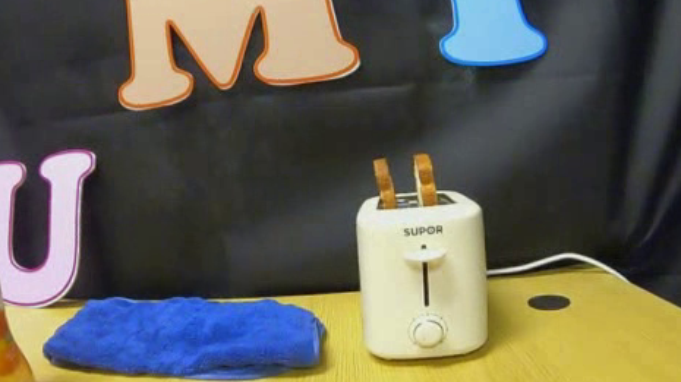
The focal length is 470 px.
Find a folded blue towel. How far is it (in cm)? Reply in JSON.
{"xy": [186, 338], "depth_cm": 50.9}
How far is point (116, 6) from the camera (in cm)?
69.8
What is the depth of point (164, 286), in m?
0.784
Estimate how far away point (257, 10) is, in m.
0.675
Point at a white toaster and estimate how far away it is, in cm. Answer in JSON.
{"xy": [423, 296], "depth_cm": 42.2}
